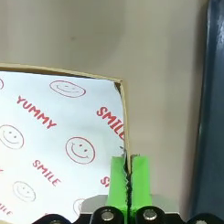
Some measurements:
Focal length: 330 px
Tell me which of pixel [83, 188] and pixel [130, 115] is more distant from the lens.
Pixel [130, 115] lies farther out.
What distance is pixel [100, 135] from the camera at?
It's roughly 14.1 centimetres from the lens.
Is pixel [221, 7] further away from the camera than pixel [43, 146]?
yes
